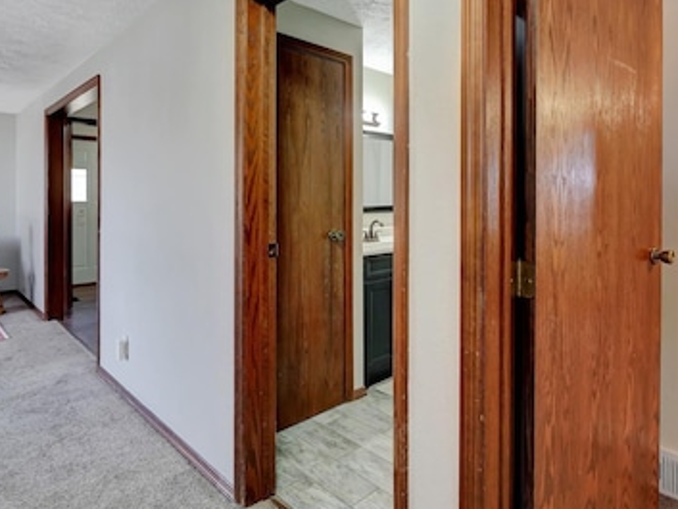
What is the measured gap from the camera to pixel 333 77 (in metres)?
2.75

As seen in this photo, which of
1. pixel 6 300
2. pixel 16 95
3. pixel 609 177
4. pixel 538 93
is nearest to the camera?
pixel 538 93

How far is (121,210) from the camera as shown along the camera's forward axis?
317cm

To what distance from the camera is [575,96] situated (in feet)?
3.75

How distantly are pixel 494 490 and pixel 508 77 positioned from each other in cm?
95

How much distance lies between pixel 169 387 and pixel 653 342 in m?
2.18

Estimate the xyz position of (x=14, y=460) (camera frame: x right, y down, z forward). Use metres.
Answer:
(-1.42, 0.90, 2.62)

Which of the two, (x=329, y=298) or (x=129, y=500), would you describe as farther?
(x=329, y=298)

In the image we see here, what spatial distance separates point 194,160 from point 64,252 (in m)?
3.65

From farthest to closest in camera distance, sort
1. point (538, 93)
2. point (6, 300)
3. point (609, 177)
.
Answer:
point (6, 300) → point (609, 177) → point (538, 93)

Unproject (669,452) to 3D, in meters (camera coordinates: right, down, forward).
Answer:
(1.35, 0.80, 1.89)

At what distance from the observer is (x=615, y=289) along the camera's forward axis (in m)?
1.36

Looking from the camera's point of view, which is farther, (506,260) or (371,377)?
(371,377)

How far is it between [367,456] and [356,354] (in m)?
0.73

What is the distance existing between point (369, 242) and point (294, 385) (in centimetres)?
120

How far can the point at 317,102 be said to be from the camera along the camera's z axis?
2.68 metres

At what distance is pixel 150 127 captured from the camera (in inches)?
107

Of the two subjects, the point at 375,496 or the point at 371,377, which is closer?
the point at 375,496

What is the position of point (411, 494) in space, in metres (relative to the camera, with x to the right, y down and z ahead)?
(0.20, 0.61, 1.32)

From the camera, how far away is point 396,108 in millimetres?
1237

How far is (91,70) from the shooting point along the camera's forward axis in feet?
12.2

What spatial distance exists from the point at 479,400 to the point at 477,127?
616 mm

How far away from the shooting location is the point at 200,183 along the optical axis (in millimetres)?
2268
